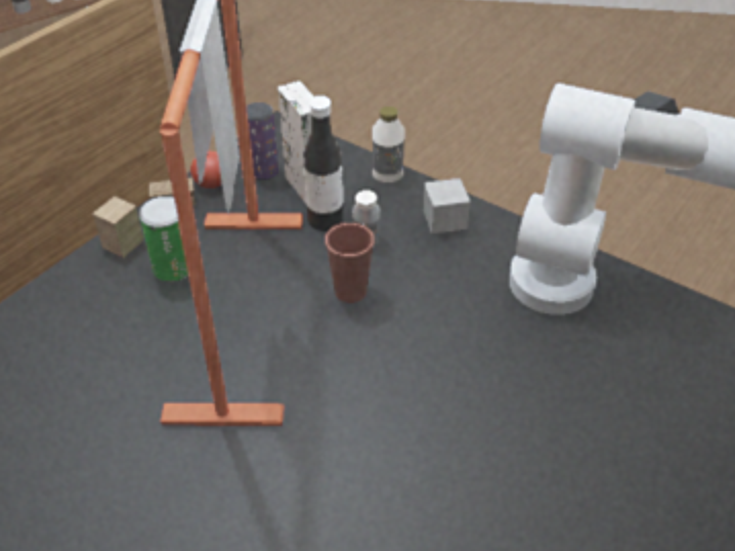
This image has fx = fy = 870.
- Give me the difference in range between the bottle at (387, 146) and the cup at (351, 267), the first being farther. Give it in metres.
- Approximately 0.2 m.
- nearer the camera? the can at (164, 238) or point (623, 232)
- The nearer one is the can at (164, 238).
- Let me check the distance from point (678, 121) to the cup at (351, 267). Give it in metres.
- Looks like 0.5 m.
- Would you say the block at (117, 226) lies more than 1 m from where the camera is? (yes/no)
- yes
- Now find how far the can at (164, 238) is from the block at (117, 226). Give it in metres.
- roughly 0.1 m
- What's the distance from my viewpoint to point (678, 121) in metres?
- Estimated at 1.2 m.
